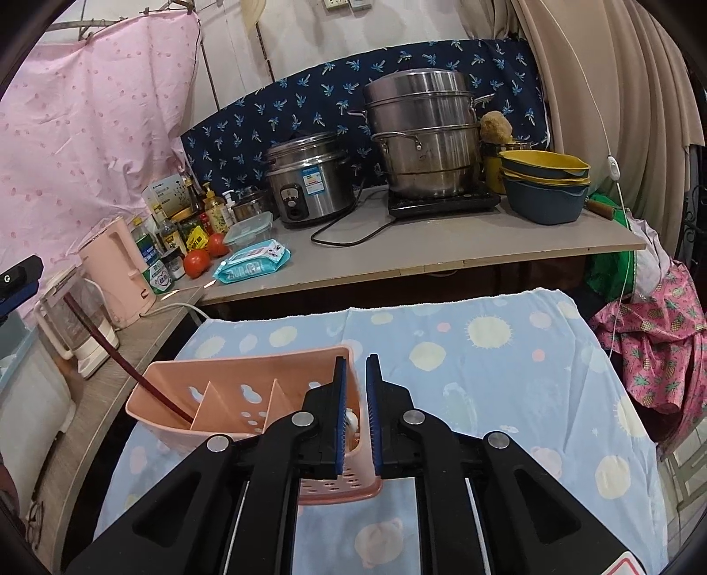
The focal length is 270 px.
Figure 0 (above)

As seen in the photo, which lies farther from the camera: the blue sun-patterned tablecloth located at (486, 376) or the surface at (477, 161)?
surface at (477, 161)
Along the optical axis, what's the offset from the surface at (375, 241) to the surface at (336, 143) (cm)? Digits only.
12.3
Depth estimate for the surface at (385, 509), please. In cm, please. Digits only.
18.8
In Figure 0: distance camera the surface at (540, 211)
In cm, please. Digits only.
48.2
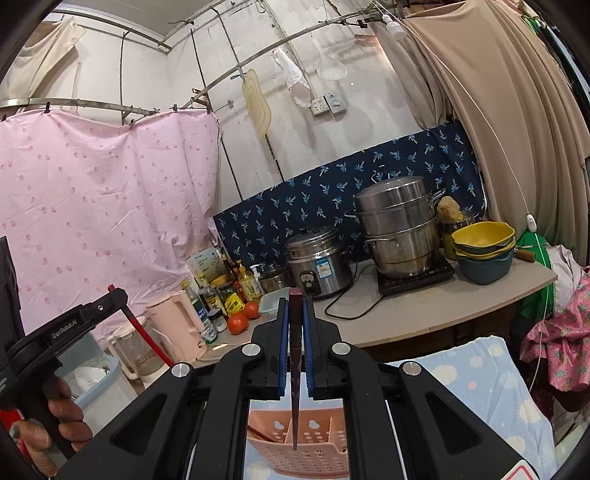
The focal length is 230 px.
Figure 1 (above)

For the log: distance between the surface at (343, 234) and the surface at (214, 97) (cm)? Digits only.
119.5
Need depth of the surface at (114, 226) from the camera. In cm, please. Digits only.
69.0
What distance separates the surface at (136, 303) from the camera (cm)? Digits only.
73.0
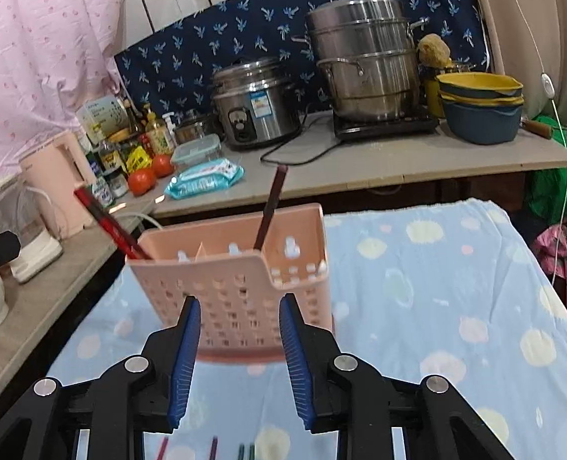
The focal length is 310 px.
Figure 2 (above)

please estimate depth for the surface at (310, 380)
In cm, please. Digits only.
7.6
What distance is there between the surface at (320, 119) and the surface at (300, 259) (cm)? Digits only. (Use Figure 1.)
76.5
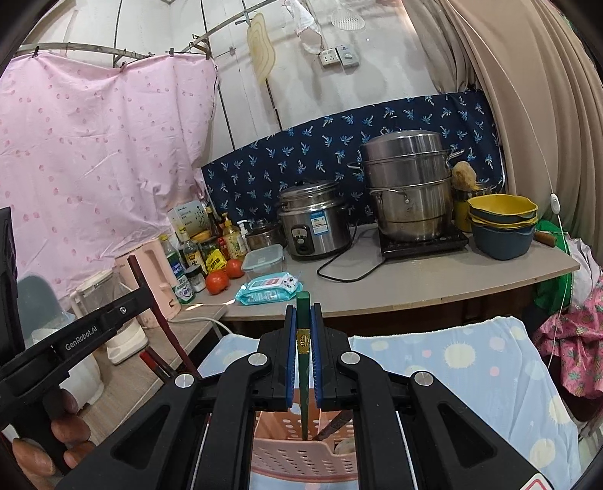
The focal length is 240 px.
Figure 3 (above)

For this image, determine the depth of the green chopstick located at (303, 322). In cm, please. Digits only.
11.6
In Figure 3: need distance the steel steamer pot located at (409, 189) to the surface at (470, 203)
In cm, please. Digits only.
22.4
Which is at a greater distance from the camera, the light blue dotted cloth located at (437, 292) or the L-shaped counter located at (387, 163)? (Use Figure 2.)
L-shaped counter
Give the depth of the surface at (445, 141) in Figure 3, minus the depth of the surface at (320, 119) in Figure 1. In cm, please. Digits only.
-28.0
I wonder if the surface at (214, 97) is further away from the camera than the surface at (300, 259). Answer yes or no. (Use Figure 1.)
yes
